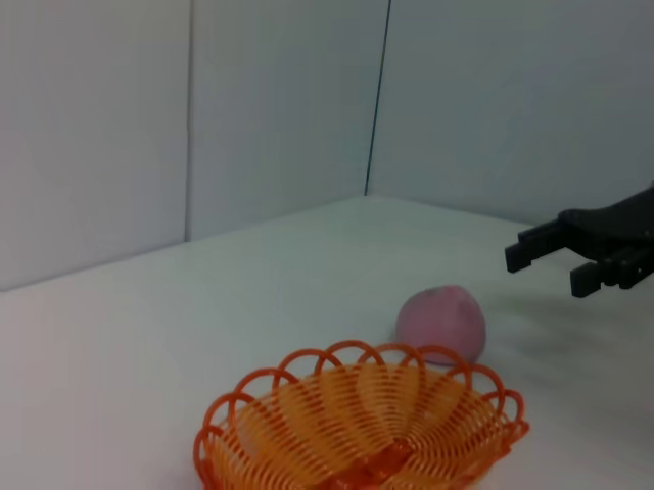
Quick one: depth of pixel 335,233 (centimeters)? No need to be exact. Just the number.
70
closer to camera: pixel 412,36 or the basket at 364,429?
basket at 364,429
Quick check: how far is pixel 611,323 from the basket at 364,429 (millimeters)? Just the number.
289
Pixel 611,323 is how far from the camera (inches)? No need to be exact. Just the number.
20
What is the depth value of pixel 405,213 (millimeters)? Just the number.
818
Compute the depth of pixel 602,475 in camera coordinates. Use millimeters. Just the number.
323
